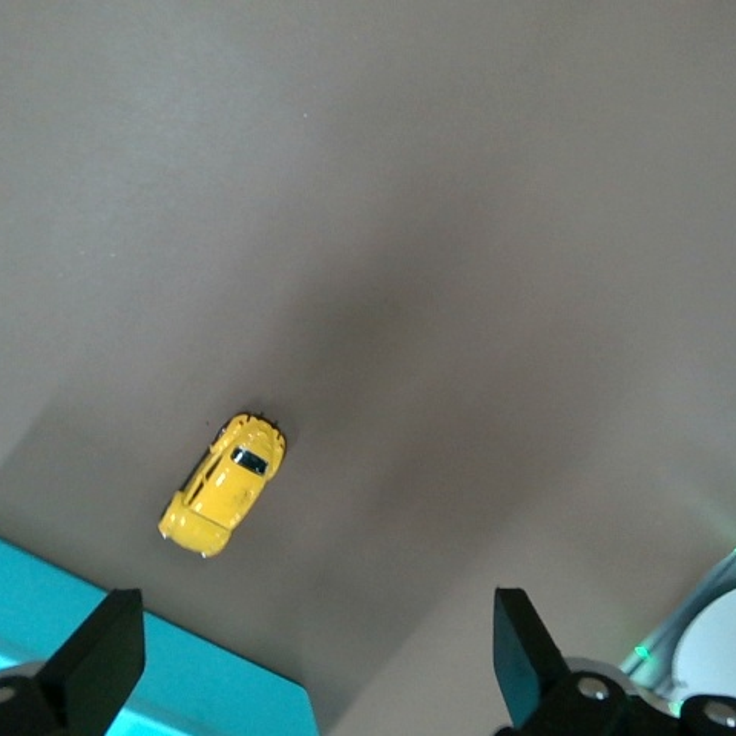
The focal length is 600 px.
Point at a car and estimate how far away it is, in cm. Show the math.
Position in the image: (224, 485)
Endpoints: (181, 546), (269, 421)
Span in the image = sqrt((269 - 181)**2 + (546 - 421)**2) = 153 px
Actual span ~ 10.5 cm
Depth = focal length * actual span / span in the image = 600 * 10.5 / 153 = 41.2 cm
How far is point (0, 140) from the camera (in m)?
0.338
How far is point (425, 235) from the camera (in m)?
0.402
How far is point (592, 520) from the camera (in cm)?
50.1
